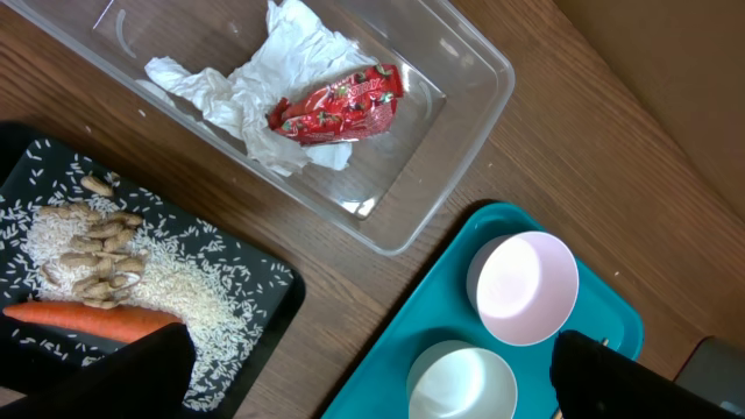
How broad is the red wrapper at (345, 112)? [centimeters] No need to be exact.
5 centimeters.

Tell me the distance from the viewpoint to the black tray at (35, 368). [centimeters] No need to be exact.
32 centimeters.

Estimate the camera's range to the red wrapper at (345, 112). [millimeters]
310 millimeters.

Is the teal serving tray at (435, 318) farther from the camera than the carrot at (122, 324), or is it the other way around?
The teal serving tray.

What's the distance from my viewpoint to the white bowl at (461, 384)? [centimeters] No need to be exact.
41 centimeters.

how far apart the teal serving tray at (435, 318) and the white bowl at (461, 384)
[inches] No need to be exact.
3 inches.

